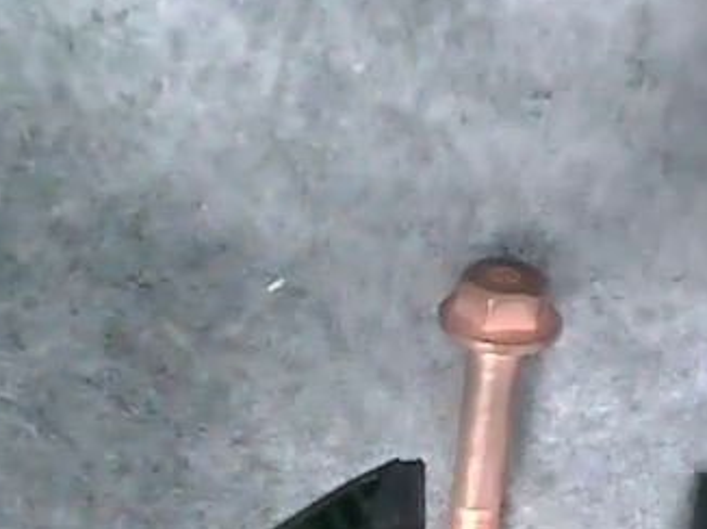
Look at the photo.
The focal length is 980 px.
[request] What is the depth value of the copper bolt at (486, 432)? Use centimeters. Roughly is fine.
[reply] 17 cm.
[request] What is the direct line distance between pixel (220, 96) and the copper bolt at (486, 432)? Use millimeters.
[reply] 72 mm.
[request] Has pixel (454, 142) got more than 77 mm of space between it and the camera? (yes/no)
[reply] Yes.
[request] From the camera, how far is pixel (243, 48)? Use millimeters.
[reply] 161 mm.
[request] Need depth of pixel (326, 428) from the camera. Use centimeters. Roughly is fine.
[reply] 19 cm.
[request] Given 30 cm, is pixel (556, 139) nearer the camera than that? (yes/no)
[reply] Yes.
